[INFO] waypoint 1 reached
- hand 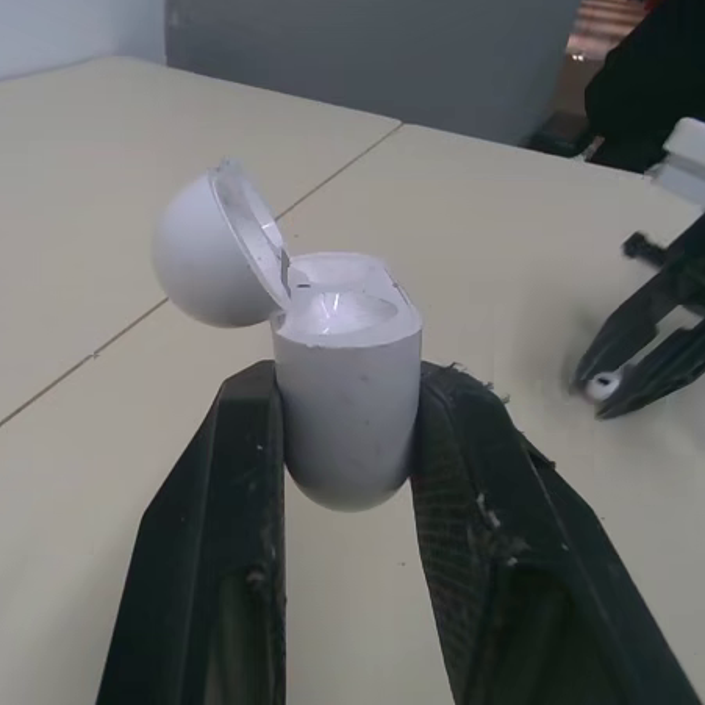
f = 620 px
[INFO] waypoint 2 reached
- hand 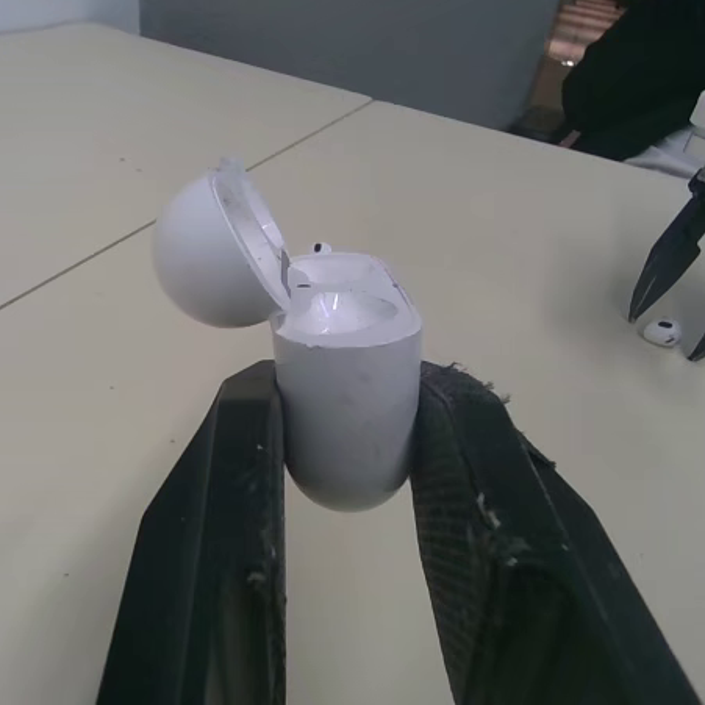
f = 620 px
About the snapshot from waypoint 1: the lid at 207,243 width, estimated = 0.019 m
